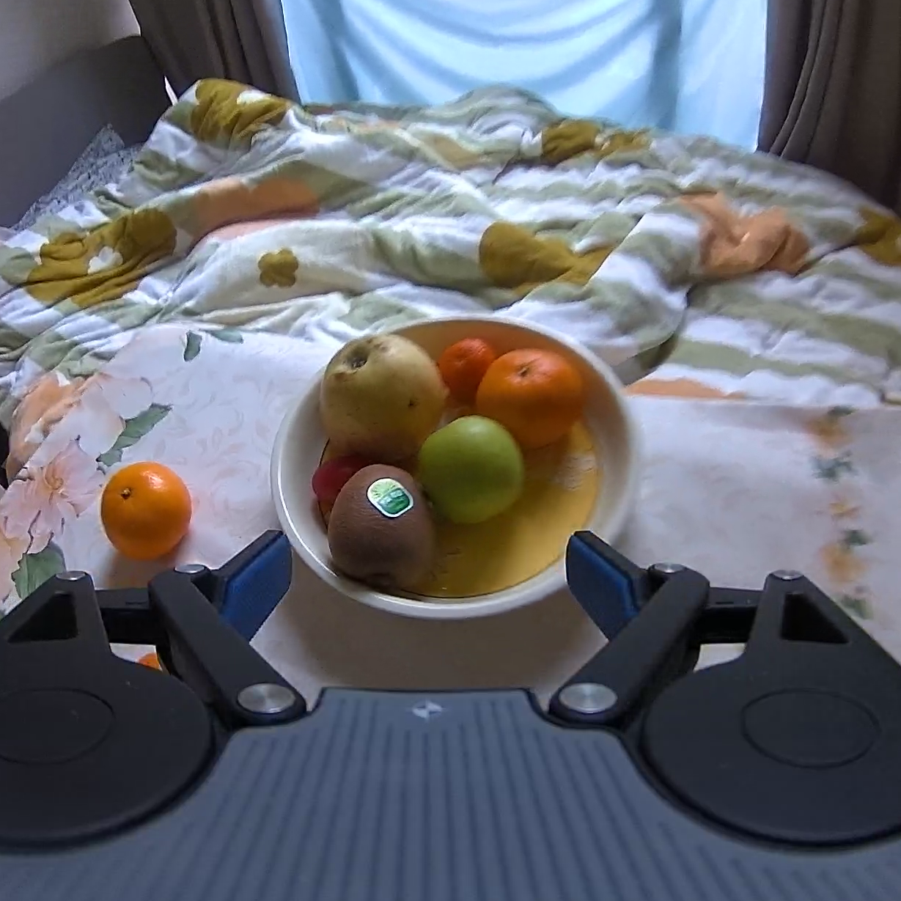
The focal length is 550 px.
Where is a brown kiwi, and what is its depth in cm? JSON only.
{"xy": [382, 550], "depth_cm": 23.7}
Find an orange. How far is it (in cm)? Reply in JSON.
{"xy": [146, 507], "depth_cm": 27.3}
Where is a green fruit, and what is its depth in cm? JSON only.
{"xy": [472, 464], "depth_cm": 25.3}
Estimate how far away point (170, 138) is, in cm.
98.2
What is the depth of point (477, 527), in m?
0.280
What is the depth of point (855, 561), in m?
0.229
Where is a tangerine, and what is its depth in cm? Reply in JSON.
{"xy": [463, 361], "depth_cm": 32.1}
